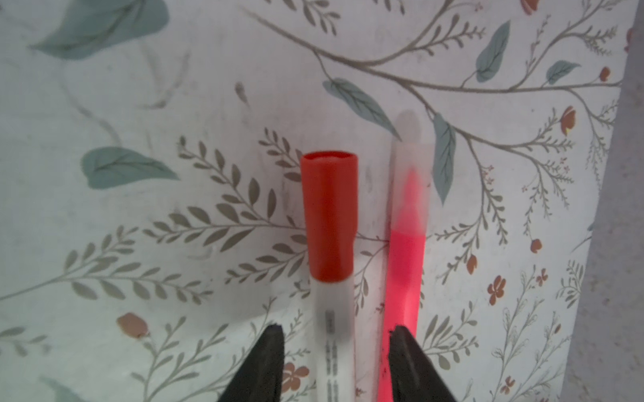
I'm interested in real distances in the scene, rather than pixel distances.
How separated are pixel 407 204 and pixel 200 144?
0.266 feet

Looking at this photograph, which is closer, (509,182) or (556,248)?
(509,182)

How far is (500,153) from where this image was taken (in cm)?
13.7

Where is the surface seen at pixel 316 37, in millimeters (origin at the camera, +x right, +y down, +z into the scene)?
(-2, -54, 93)

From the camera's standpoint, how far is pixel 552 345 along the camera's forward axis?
0.654 ft

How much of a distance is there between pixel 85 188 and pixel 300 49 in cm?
7.6

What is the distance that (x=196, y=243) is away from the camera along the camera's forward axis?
94mm

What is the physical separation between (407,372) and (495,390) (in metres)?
0.165

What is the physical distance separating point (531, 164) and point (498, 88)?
0.169 feet

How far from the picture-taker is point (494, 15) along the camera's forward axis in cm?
11.7

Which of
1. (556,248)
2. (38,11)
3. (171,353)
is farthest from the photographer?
(556,248)

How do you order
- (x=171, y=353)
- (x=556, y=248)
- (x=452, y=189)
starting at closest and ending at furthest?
1. (x=171, y=353)
2. (x=452, y=189)
3. (x=556, y=248)

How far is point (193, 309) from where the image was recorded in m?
0.099

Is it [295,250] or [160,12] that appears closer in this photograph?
[160,12]

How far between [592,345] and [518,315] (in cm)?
15.4

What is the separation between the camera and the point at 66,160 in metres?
0.078

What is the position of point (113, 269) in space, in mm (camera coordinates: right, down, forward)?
(-64, 20, 88)

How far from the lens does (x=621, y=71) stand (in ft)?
0.529

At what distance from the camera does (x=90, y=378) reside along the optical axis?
0.093 metres

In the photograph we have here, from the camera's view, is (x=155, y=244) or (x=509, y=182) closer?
(x=155, y=244)

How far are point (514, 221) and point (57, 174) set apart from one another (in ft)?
0.664

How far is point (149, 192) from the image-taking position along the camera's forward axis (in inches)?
3.40

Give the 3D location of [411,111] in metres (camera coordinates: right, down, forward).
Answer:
(0.039, -0.036, 0.113)
